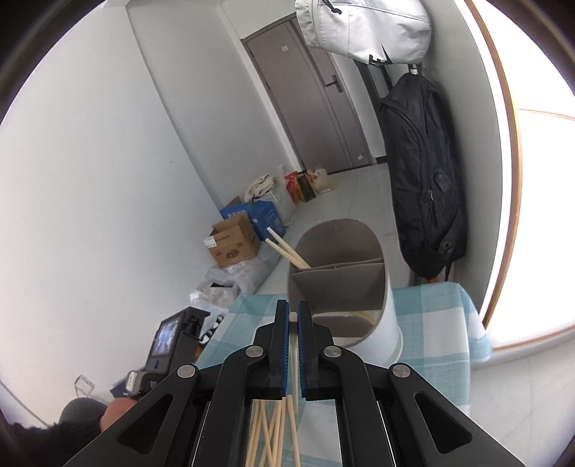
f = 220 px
camera to the point at (196, 88) distance pls
=> 1.28 m
What's the range from the camera to the point at (154, 224)?
=> 1.02 m
How far apart are the point at (285, 114) and the point at (139, 309) in real space, point to point?
=> 2.40 m
